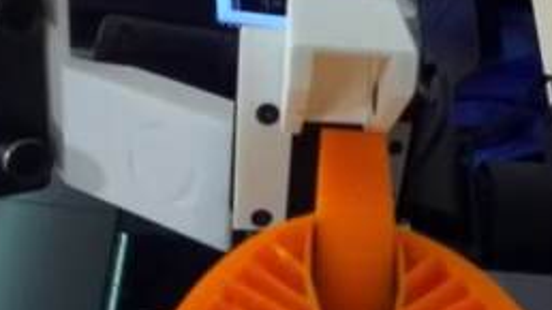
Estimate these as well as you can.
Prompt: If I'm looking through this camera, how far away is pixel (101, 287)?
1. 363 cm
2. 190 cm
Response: 1

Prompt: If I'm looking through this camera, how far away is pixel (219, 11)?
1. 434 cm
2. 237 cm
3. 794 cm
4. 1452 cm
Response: 2

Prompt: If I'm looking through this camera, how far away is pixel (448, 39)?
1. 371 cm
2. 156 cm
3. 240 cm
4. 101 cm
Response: 4

